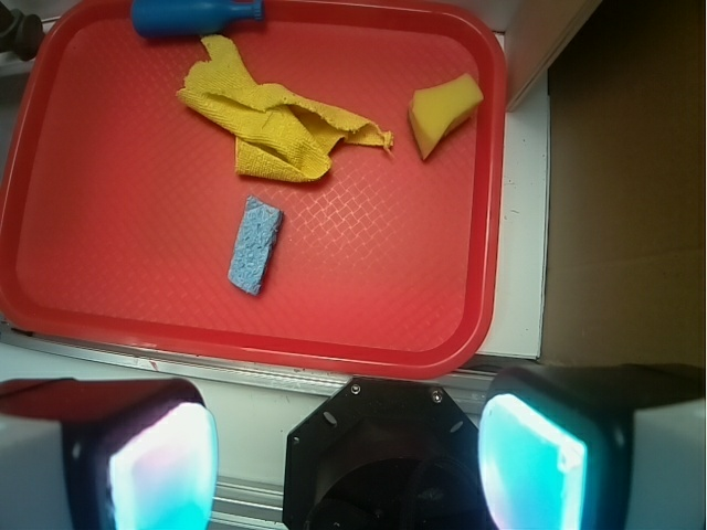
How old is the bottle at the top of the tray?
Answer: I can't tell the bottle's age from a photo.
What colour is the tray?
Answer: The tray is red.
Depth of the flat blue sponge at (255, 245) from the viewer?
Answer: Approximately 273 mm
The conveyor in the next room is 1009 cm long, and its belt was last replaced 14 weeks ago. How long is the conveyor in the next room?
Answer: 1009 cm
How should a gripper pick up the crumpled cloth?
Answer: Pinch a raised fold of the cloth and lift it slowly so it doesn't drag other things along.
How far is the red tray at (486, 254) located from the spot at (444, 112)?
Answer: Approximately 111 mm
